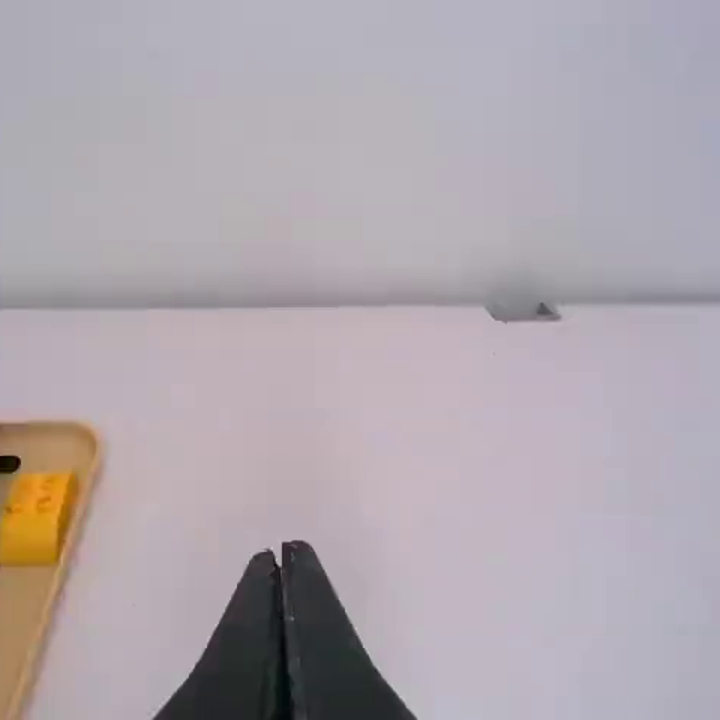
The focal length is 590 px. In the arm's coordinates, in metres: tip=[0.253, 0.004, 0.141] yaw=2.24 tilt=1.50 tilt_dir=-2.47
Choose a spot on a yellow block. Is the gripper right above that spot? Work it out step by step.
Yellow block: at (36, 518)
Spot straight below the gripper: below the picture
Gap right in the picture ≈ -0.133 m
Gap up in the picture ≈ 0.166 m
Picture right, in the arm's axes = (cos(yaw), sin(yaw)) = (cos(2.24), sin(2.24)) = (-0.620, 0.784)
Picture up, in the arm's axes = (-sin(yaw), cos(yaw)) = (-0.784, -0.620)
Move = gap right × picture right + gap up × picture up = -0.133 × (-0.620, 0.784) + 0.166 × (-0.784, -0.620) = (-0.048, -0.207) m
Goal = tip + move = (0.253, 0.004) + (-0.048, -0.207) = (0.205, -0.203) m
Distance to move = √((-0.048)² + (-0.207)²) = 0.212 m
Lined up (within 0.02 m)? 0.212 ≥ 0.02, so no
